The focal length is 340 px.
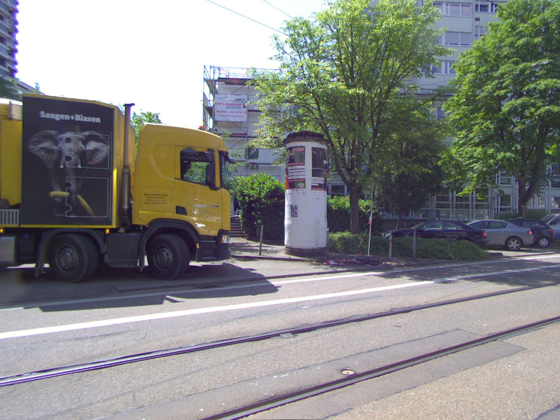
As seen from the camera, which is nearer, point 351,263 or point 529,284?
point 529,284

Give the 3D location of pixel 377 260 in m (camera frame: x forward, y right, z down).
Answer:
(10.82, 3.10, 1.54)

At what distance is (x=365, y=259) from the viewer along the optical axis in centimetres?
1082

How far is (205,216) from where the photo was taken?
835 centimetres

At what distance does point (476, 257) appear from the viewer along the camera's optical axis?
12623mm

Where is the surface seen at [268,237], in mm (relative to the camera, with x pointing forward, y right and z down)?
(17151, -537, 1322)

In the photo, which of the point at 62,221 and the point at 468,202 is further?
the point at 468,202

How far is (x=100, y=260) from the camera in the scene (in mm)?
9609

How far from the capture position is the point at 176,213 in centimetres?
809

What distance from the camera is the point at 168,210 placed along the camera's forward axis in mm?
8058

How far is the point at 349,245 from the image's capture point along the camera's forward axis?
1358 centimetres

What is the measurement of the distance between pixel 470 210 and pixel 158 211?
29.6 m

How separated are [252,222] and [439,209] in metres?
19.7

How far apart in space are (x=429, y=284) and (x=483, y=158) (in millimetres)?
14079

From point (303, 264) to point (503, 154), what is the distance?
1416 centimetres

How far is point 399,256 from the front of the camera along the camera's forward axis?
12.0m

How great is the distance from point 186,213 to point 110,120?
252 cm

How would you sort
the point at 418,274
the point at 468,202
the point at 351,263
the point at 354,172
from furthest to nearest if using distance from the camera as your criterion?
the point at 468,202
the point at 354,172
the point at 351,263
the point at 418,274

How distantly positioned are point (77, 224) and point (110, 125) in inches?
85.7

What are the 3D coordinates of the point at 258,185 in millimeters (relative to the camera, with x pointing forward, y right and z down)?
(17790, -1111, -1195)

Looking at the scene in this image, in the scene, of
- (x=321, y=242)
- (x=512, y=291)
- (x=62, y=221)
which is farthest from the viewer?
(x=321, y=242)

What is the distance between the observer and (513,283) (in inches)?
297

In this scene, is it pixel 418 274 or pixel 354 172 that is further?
pixel 354 172
